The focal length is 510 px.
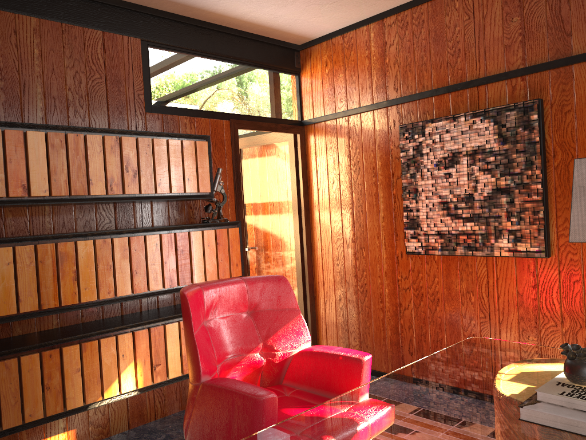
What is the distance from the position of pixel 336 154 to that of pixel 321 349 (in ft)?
6.65

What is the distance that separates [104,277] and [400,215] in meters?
1.96

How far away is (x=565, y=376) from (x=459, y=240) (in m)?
1.65

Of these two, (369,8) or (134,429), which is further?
(369,8)

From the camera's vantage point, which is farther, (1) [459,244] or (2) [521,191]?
(1) [459,244]

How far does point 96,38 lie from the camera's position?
2.97 m

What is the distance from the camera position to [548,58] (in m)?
2.76

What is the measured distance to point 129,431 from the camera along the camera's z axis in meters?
3.01

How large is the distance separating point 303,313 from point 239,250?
117 centimetres

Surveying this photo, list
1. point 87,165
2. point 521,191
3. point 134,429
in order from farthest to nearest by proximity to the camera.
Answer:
point 134,429 > point 521,191 > point 87,165

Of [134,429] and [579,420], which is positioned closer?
[579,420]

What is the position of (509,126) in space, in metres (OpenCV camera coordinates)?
(1.22, -0.52, 2.86)

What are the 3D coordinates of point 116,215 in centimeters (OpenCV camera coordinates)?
(-105, -3, 302)

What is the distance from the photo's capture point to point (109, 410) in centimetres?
296

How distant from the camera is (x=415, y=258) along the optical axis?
3.44 m

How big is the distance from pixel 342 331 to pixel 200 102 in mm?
2020

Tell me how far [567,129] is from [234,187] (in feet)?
6.91

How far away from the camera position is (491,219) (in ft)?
9.77

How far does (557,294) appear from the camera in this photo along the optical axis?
2797 mm

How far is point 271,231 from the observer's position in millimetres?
4339

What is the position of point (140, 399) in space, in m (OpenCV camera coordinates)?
(-0.93, 1.09, 3.10)

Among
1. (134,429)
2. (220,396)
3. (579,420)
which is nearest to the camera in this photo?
(579,420)

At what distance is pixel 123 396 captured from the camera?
8.92 feet
